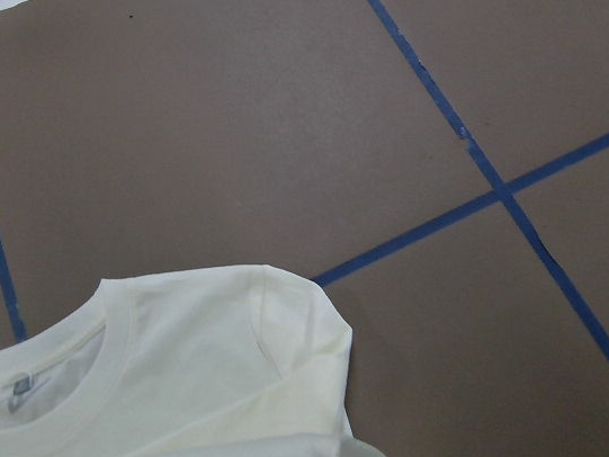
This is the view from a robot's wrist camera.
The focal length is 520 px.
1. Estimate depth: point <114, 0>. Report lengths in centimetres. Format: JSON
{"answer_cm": 51.7}
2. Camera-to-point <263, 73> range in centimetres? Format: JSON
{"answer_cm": 47.0}
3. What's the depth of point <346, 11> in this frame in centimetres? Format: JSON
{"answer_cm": 48.4}
